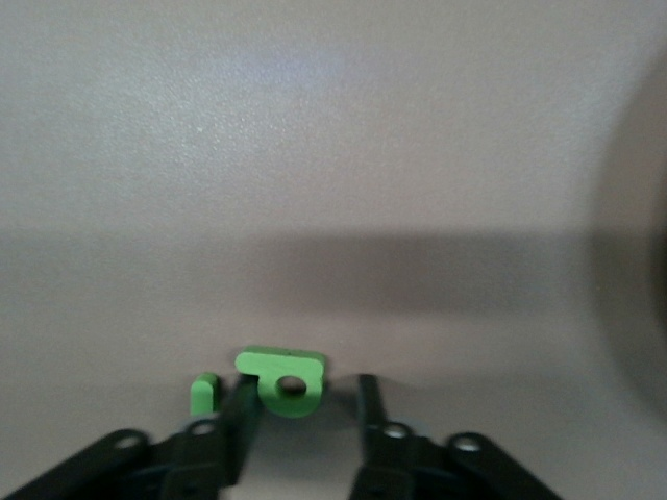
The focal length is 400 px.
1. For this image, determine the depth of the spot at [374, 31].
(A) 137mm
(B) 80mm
A
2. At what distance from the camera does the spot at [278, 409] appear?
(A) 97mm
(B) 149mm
B
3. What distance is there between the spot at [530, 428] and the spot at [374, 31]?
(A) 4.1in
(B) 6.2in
B
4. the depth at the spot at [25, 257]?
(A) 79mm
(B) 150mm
B
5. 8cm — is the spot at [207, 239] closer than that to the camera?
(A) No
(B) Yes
A
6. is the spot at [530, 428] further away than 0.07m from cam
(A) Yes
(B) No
A
